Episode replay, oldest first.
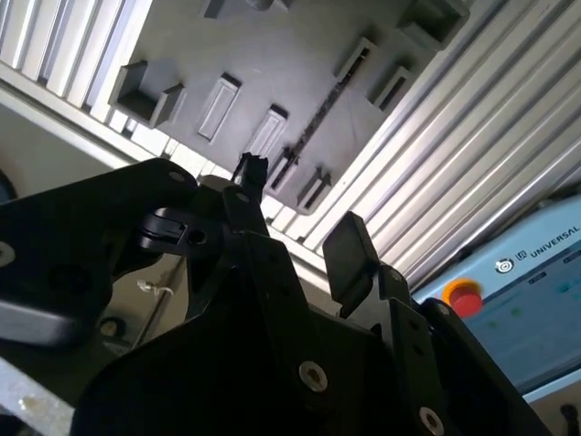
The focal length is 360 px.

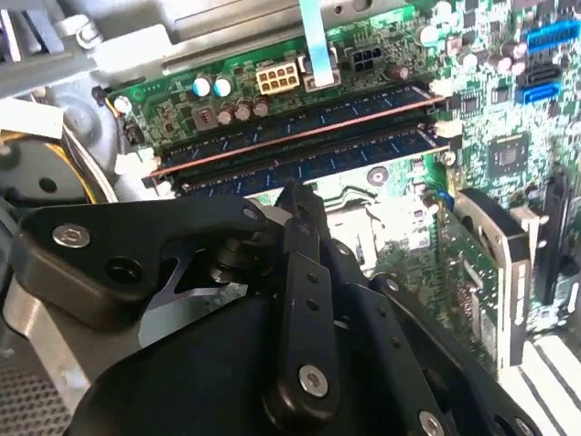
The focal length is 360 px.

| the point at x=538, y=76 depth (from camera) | 6.8 in |
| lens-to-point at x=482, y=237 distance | 6.7 in |
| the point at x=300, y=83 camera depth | 6.8 in |
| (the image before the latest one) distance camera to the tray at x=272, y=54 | 11.4 in |
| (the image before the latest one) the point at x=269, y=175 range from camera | 12.8 in |
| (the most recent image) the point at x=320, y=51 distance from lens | 6.0 in |
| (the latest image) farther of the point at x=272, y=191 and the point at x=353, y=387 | the point at x=272, y=191 |
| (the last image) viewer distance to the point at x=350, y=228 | 8.6 in |
